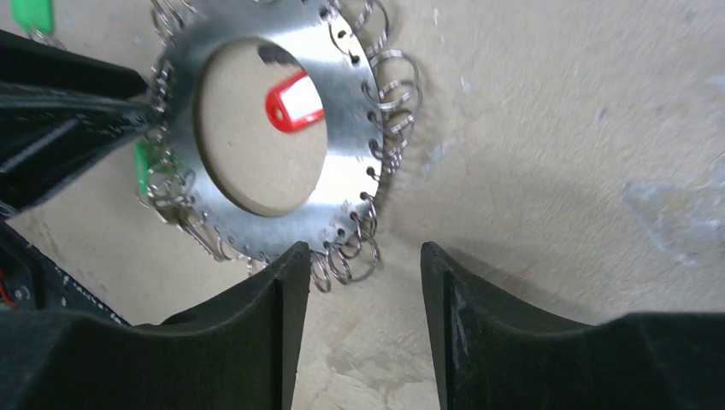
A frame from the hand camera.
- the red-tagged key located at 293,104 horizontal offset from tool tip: 33 mm to the left
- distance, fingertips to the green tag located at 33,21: 273 mm
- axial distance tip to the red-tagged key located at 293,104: 61 mm
